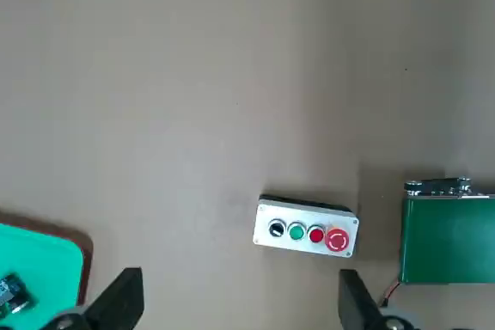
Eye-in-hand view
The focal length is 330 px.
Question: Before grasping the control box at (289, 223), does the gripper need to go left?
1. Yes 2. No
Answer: 2.

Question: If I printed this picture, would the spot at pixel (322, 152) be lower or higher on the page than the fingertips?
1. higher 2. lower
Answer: 1.

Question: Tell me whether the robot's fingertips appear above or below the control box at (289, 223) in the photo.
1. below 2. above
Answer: 1.

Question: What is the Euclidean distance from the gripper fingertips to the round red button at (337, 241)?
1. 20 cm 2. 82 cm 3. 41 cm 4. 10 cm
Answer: 3.

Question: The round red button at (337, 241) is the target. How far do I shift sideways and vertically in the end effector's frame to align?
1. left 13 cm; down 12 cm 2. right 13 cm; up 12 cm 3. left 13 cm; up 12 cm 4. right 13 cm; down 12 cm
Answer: 4.

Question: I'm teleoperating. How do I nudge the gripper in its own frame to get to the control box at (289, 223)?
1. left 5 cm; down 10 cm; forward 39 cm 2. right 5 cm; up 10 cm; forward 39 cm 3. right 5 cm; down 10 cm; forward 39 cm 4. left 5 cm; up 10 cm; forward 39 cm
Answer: 3.

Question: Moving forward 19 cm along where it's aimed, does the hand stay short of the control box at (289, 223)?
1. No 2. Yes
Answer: 2.

